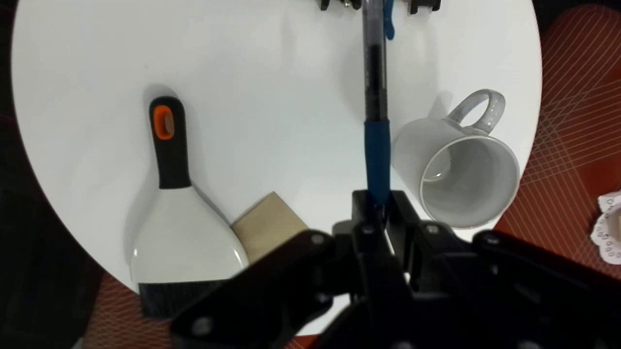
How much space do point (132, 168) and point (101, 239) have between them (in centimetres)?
10.4

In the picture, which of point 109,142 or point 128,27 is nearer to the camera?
point 128,27

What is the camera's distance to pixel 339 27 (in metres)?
0.38

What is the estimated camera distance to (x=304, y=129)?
412mm

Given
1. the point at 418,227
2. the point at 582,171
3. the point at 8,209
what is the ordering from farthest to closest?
the point at 8,209
the point at 582,171
the point at 418,227

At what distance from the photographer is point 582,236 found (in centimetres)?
77.6

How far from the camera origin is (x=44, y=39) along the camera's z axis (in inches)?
14.65

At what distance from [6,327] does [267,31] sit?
146.2 cm

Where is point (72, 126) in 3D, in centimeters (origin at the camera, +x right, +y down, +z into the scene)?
(-27.1, -5.5, 40.1)

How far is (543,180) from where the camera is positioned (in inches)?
28.80

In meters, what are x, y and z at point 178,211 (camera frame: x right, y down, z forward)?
(-0.153, 0.040, 0.404)

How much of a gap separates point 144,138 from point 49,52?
0.13 meters

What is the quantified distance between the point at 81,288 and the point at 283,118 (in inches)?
46.88

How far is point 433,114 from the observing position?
0.41m

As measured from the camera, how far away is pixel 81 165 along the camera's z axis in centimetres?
41.5

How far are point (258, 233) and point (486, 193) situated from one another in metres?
0.26

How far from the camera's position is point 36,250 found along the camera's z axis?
3.785ft

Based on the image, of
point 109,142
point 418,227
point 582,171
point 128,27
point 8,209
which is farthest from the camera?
point 8,209

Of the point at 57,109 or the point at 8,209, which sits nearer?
the point at 57,109

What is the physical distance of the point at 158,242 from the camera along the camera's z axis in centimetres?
41.1

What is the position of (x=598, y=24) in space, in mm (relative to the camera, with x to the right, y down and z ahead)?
(528, -279, 659)

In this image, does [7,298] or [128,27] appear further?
[7,298]

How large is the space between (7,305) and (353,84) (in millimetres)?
1432
